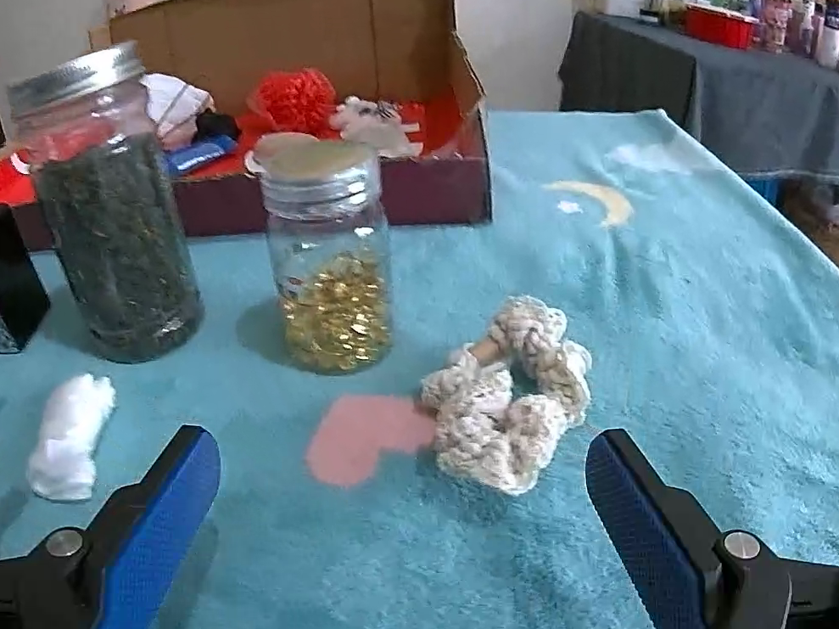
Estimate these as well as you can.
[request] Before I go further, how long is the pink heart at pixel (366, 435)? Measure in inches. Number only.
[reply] 1.7
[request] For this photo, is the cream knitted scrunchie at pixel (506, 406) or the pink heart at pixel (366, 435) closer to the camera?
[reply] cream knitted scrunchie
